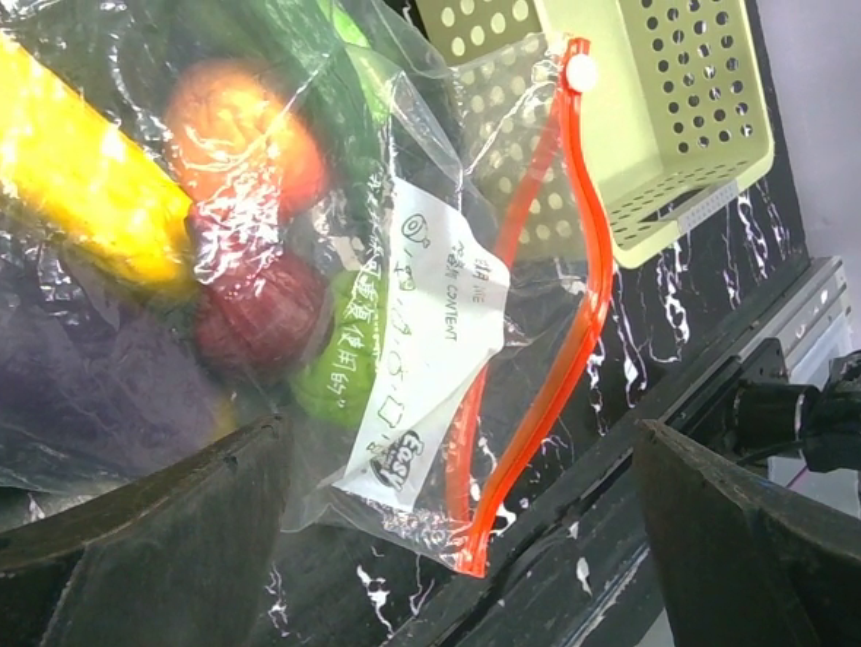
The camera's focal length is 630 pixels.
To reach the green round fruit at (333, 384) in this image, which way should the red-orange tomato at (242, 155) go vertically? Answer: Down
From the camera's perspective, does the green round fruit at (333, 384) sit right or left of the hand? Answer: Left
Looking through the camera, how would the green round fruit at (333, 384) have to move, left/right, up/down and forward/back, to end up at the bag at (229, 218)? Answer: 1.3 in left, 2.2 in up, 0.4 in back
